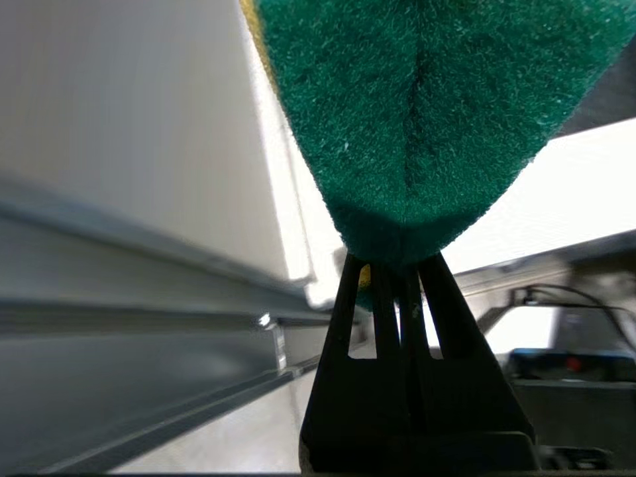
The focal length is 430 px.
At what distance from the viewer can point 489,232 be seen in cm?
40.4

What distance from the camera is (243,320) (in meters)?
0.379

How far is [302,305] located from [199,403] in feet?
0.576

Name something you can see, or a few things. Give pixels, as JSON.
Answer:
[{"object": "green scouring sponge", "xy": [434, 112]}]

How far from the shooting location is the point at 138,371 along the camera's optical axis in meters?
0.257

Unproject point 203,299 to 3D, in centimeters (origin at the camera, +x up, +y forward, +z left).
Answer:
(-4.4, 32.1, 8.2)

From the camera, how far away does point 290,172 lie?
1.476 feet

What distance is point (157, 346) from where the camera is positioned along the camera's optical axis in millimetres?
275

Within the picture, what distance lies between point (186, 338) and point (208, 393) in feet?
0.154

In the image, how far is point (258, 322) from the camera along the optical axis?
40.3 cm

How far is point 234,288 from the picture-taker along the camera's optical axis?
360mm

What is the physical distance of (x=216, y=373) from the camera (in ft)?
1.091

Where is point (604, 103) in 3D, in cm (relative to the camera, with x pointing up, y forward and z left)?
(19.2, 57.5, -40.5)

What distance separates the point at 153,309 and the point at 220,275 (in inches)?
2.91
